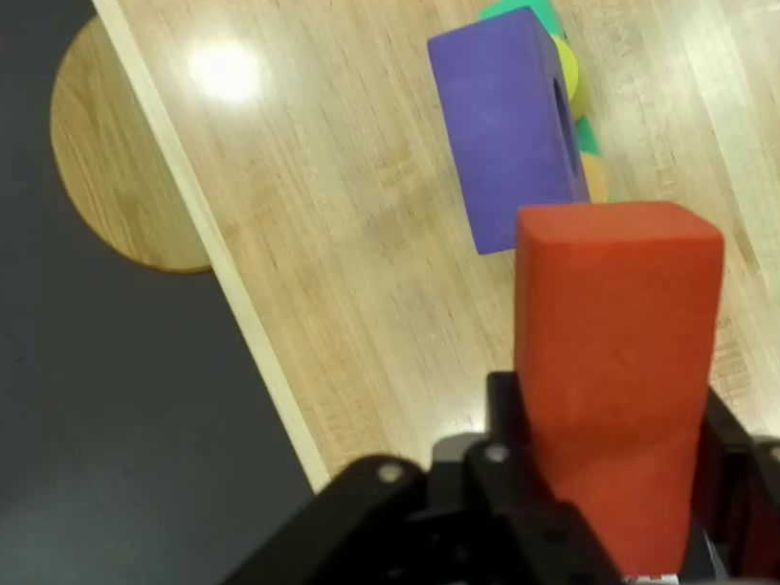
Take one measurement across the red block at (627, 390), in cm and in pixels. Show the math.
Real size ≈ 3.7 cm
Edge pixels: (519, 389), (706, 391)
Size in pixels = √((706 - 519)² + (391 - 389)²) = 187 px
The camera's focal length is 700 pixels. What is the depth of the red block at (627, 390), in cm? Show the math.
Depth = focal length · real size / size in pixels = 700 · 3.7 / 187 = 13.9 cm
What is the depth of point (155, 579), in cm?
195.6
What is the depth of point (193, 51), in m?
0.498
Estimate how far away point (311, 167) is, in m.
0.497
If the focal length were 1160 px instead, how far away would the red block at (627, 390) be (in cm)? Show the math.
Depth = focal length · real size / size in pixels = 1160 · 3.7 / 187 = 23.0 cm
